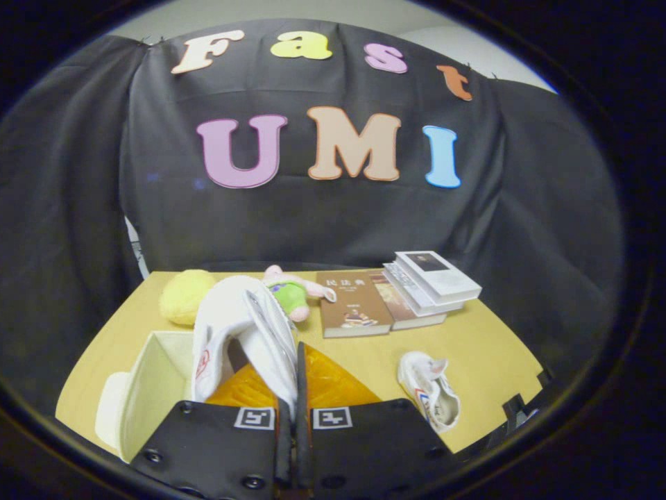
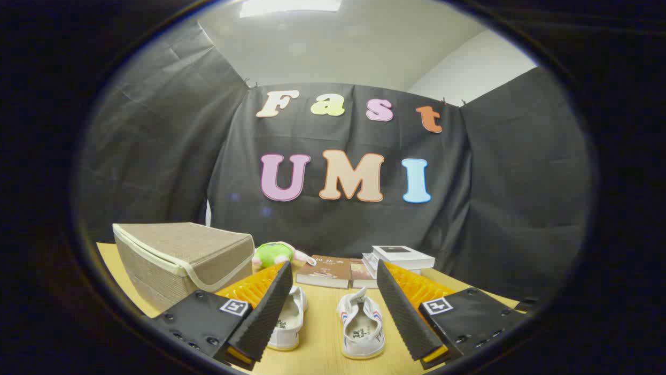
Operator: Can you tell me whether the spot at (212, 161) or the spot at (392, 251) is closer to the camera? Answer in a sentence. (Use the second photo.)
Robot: Looking at the spot at (212, 161) and the spot at (392, 251), the camera sits closer to the spot at (392, 251).
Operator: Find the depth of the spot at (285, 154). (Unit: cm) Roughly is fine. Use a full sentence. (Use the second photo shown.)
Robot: The camera's distance to the spot at (285, 154) comes out to 104 centimetres.
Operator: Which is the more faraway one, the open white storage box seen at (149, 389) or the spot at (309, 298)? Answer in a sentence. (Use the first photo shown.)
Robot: Checking the open white storage box seen at (149, 389) against the spot at (309, 298), the farther from the camera turns out to be the spot at (309, 298).
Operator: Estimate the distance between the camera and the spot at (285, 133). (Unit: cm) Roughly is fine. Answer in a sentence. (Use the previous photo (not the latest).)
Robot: The distance between the lens and the spot at (285, 133) is 69 centimetres.
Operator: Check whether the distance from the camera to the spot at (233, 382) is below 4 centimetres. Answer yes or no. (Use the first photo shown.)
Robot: no
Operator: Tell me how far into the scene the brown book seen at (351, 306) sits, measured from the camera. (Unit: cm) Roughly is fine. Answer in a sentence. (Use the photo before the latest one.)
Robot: Looking through the camera, the brown book seen at (351, 306) is about 58 centimetres away.
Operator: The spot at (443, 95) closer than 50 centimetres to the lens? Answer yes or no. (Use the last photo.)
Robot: no
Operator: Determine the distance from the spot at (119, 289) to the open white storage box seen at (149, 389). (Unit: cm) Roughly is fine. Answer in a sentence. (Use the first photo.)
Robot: The spot at (119, 289) and the open white storage box seen at (149, 389) sit about 67 centimetres from each other.
